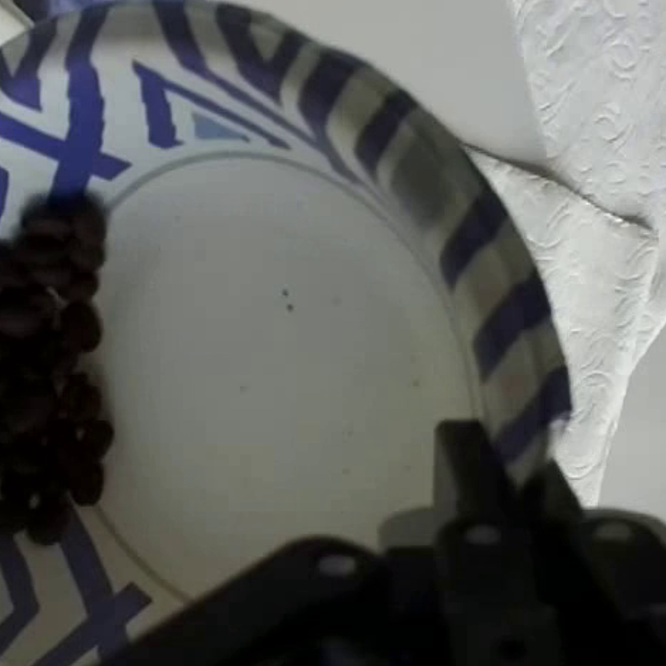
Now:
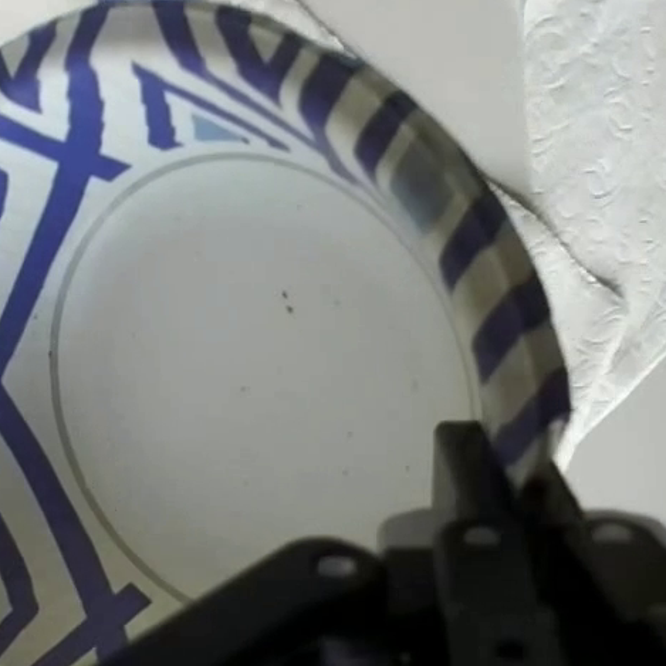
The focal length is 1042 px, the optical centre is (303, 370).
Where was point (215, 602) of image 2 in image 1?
on the gripper
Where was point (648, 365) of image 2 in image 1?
out of view
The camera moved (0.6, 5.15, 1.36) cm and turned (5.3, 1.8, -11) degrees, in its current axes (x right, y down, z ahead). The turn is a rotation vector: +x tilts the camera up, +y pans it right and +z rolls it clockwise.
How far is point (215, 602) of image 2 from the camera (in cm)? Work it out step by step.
In image 1: it moves with the camera, so can't triangulate
Depth ≈ 11.3 cm
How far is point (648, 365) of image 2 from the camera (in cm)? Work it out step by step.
In image 1: out of view, so can't triangulate
Depth ≈ 63.3 cm
